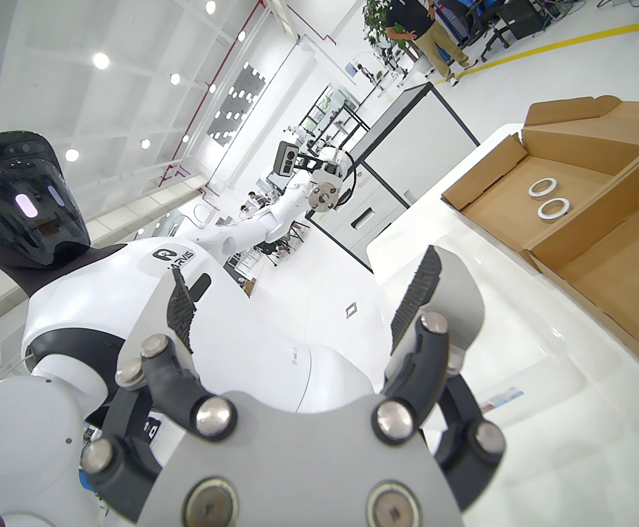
**In this picture, how far from the camera is point [259, 62]? Use a full sentence.**
As far as I can tell, point [259, 62] is 521.5cm from the camera.

**Which is further into the scene, point [302, 53] or point [102, 362]? Use a full sentence.**
Of point [302, 53] and point [102, 362], the one farther from the camera is point [302, 53].

**Estimate the camera's range to point [86, 118]. Use a full sentence.**
From the lens, point [86, 118] is about 336.7cm away.

**Estimate the distance that separates point [102, 362] and point [443, 183]. Use a full sentence.**
Measured in 3D, the distance from point [102, 362] to point [443, 183] is 93.2cm.

**Work out whether point [457, 407] or point [443, 183] is the more distant one. Use a full sentence.**
Comparing how far point [457, 407] and point [443, 183] are from the camera, the farther is point [443, 183].

**How much distance lies between point [86, 118] and point [302, 53], point to point? Use a full sentence.**
Going straight from point [86, 118] to point [302, 53] covers 431.6cm.

**What's the distance to point [462, 308] from the camera position? Use a full sentence.**
Point [462, 308] appears at a camera distance of 7.6cm.

